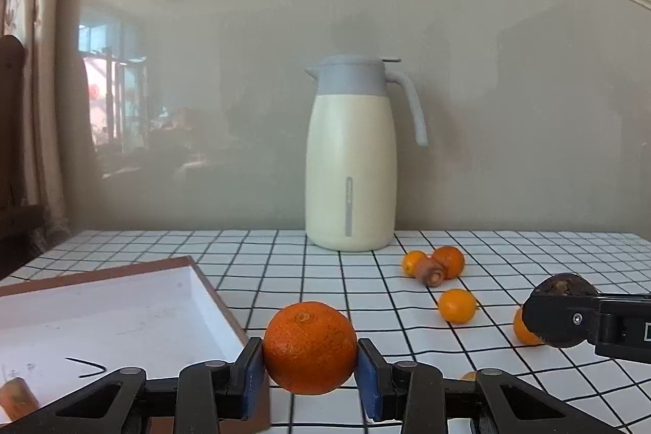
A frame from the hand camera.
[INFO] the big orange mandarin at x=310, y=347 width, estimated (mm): 35
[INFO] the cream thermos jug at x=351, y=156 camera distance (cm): 50
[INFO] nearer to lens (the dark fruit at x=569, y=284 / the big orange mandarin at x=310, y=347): big orange mandarin
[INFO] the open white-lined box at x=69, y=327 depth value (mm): 317
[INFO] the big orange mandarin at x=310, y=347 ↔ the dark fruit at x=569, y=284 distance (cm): 13
